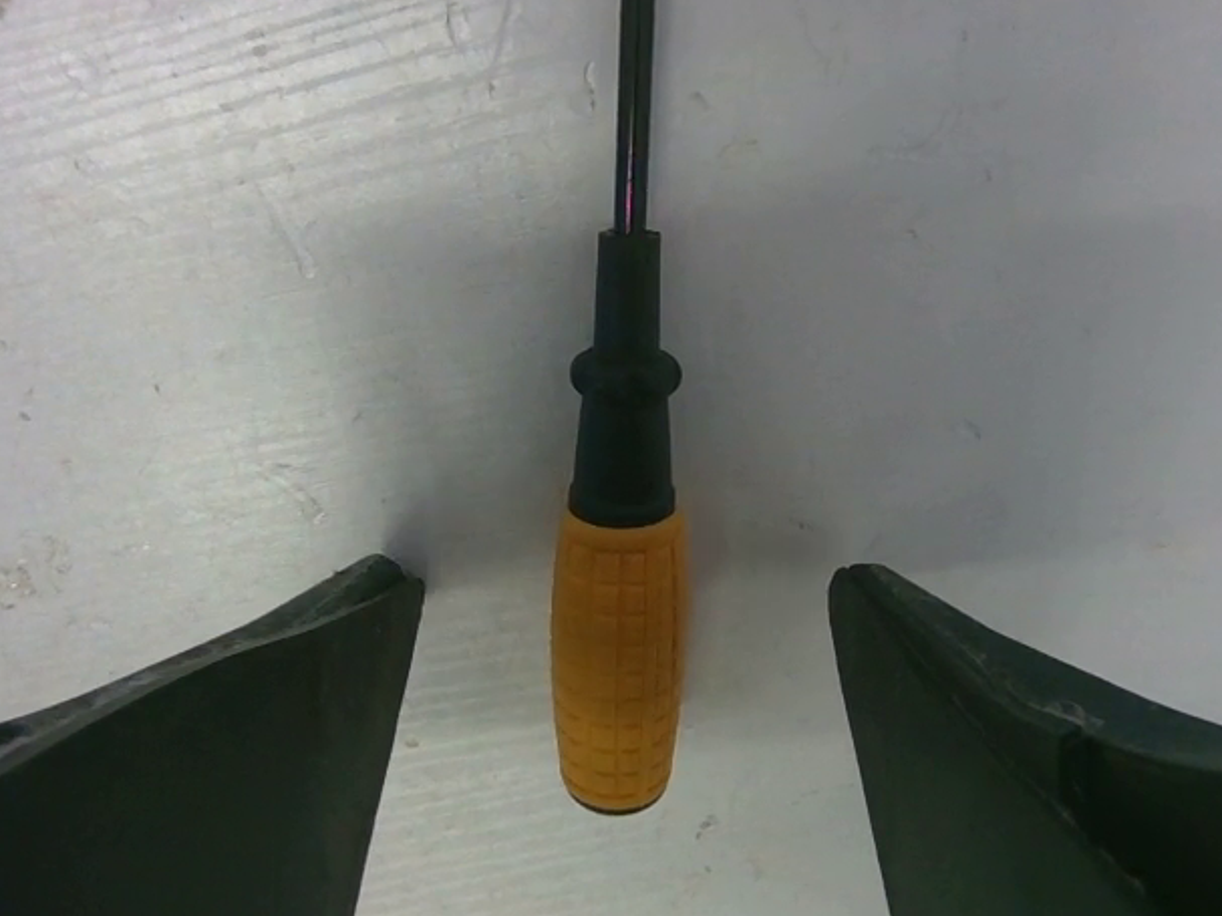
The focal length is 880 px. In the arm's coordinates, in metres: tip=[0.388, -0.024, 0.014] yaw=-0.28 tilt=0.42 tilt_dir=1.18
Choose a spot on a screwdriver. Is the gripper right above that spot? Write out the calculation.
Screwdriver: pixel (617, 600)
Going straight down, the gripper lands at: (619, 570)
Error right in the picture ≈ -0.001 m
Error up in the picture ≈ 0.005 m (as if seen from straight overhead; perspective puts the point's pixel below the landing spot)
Picture right, in the arm's axes = (cos(yaw), sin(yaw)) = (cos(-0.28), sin(-0.28)) = (0.961, -0.276)
Picture up, in the arm's axes = (-sin(yaw), cos(yaw)) = (0.276, 0.961)
Move = error right × picture right + error up × picture up = -0.001 × (0.961, -0.276) + 0.005 × (0.276, 0.961) = (0.000, 0.005) m
Goal = tip + move = (0.388, -0.024) + (0.000, 0.005) = (0.388, -0.019) m
Distance to move = √(0.000² + 0.005²) = 0.005 m
Lined up (within 0.02 m)? 0.005 < 0.02, so yes
